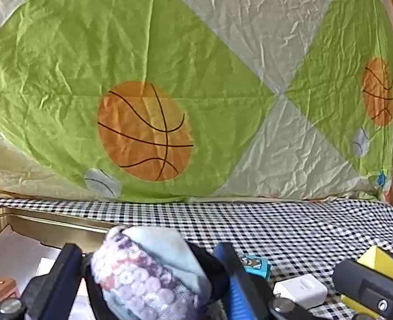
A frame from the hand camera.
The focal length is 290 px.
the basketball-print sheet at (146, 39) vs point (236, 306) nearer: point (236, 306)
camera proximity point (305, 242) vs point (381, 74): point (305, 242)
point (281, 229) camera depth (centimeters): 45.2
depth reading for point (148, 88) (centimeters): 43.5
point (166, 151) depth (from camera) (centimeters): 46.6
